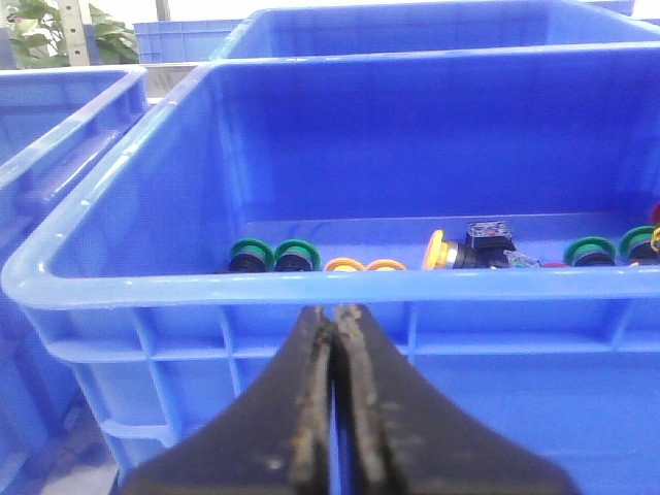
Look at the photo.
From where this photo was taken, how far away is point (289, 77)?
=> Looks like 43.1 cm.
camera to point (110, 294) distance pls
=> Looks like 16.4 cm.
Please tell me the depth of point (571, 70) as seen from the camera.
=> 42.8 cm or so.
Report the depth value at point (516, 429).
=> It's 20.8 cm away.
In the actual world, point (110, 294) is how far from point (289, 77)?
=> Straight line: 30.7 cm.
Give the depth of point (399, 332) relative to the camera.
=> Point (399, 332) sits about 17.4 cm away.
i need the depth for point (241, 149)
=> The camera is 46.3 cm from point (241, 149).
